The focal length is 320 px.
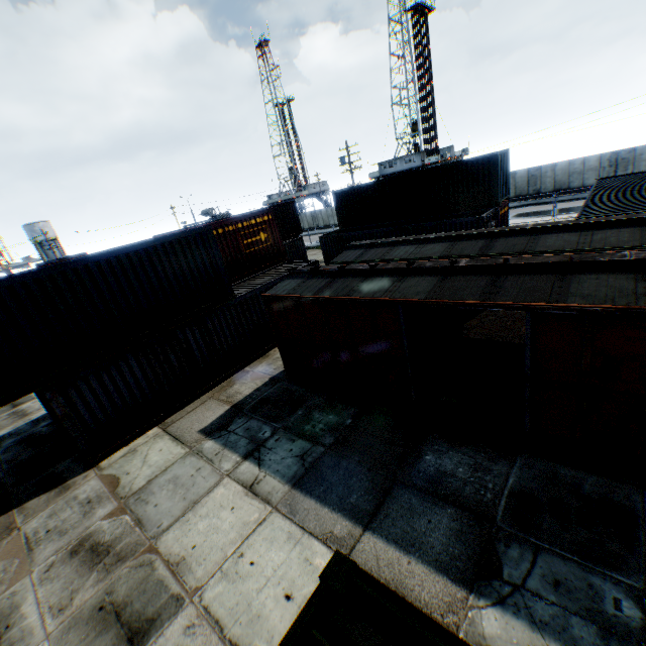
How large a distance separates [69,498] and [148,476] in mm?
2296

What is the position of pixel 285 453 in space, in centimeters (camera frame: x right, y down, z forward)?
(-103, 356, 880)

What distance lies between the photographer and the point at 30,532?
829 cm

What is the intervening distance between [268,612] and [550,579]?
180 inches

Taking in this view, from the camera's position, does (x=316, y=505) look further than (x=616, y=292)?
Yes

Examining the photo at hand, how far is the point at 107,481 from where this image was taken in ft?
30.8

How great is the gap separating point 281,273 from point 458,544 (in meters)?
13.4

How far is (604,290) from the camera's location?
5.55 meters

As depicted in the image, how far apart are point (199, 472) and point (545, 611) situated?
783 cm

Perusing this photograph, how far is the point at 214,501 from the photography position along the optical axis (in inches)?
310

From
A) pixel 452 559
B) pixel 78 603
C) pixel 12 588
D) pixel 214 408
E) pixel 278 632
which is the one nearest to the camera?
pixel 278 632

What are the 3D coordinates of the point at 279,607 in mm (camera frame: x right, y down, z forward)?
(-748, 4842, 5504)

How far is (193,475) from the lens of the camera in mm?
8812

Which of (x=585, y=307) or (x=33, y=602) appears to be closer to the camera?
(x=585, y=307)

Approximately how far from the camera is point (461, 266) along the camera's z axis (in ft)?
25.3

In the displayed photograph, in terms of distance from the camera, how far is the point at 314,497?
733cm

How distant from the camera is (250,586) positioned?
5898mm

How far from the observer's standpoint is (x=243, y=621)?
5430 millimetres

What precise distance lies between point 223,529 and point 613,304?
8.61m

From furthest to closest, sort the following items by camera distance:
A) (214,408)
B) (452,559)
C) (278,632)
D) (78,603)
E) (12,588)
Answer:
(214,408), (12,588), (78,603), (452,559), (278,632)

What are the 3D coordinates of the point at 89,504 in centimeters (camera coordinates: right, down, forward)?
(-632, 490, 873)

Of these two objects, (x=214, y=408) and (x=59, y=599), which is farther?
(x=214, y=408)

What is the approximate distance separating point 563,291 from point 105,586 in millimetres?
10599
